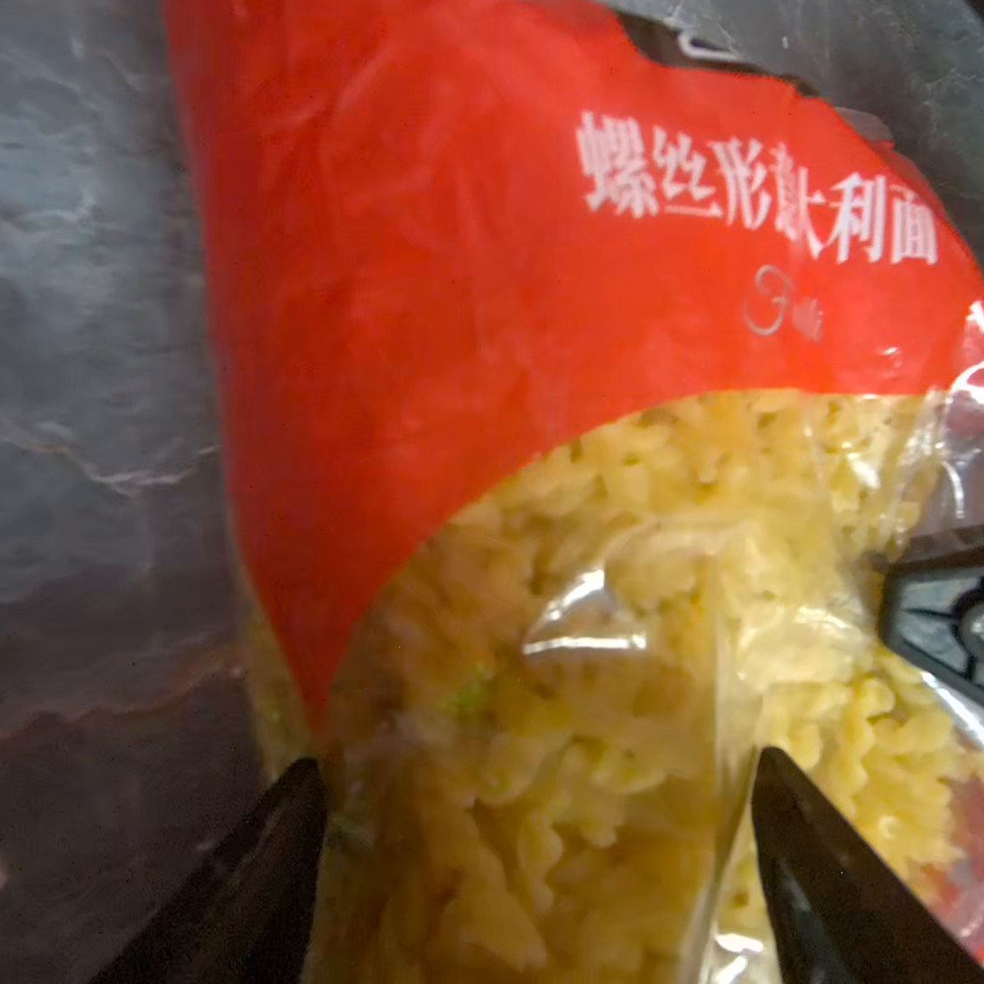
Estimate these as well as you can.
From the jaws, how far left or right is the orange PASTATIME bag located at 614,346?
0.011 meters to the right

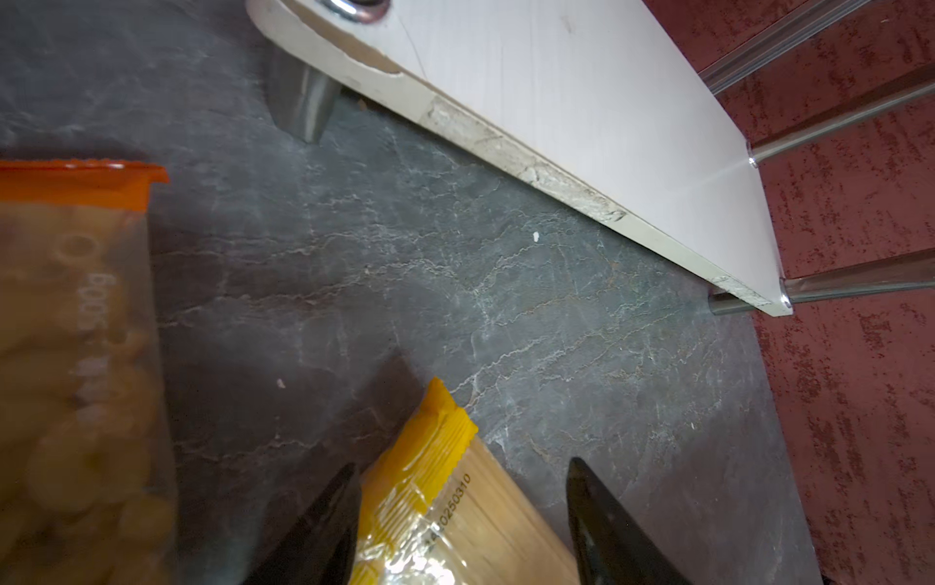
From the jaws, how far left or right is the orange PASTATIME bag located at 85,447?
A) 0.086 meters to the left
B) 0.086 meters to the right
A

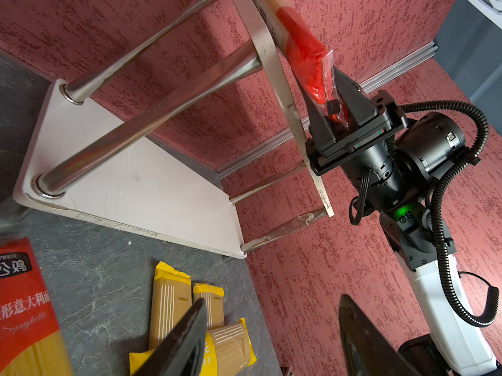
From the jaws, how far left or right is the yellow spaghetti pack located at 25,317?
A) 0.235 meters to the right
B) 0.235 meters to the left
B

